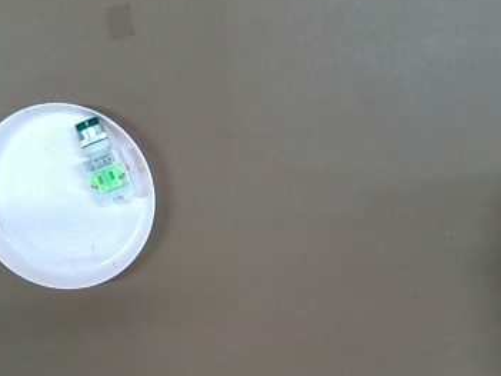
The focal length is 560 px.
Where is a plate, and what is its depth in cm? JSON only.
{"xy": [42, 222], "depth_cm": 56.8}
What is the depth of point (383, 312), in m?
0.573
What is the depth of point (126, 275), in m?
0.578
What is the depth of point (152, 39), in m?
0.522
